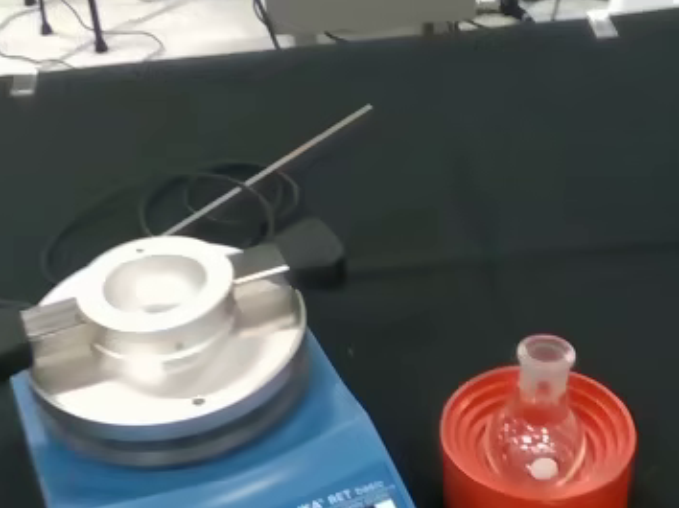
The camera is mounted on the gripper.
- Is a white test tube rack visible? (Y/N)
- N.
- What's the camera depth reading for the thin metal rod? Tell me briefly. If it isn't there, say "unknown".
- The depth is 88.3 centimetres.
- 120 centimetres: is pixel (x=591, y=257) farther than that from the camera? (Y/N)
- N.
